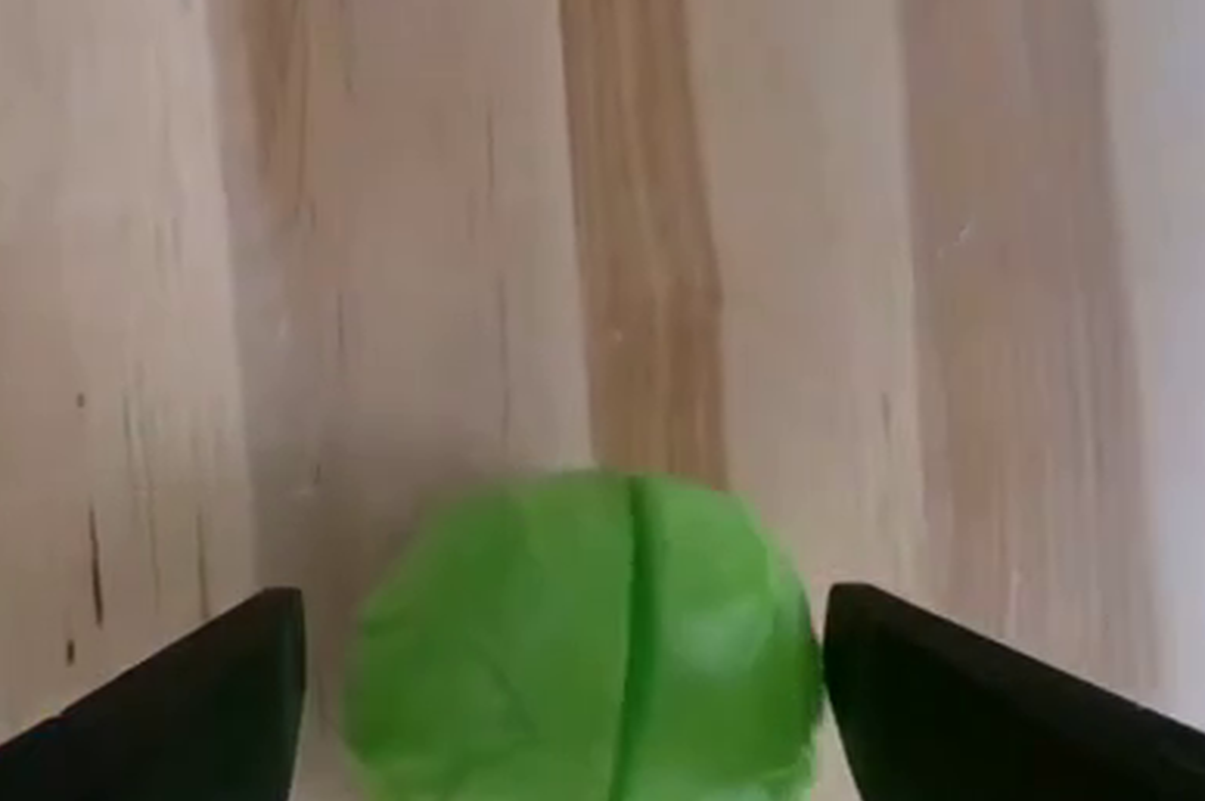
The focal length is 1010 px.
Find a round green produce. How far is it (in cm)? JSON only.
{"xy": [582, 703], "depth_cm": 9.3}
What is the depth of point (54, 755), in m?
0.068
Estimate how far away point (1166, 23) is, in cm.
13.5
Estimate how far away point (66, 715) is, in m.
0.075
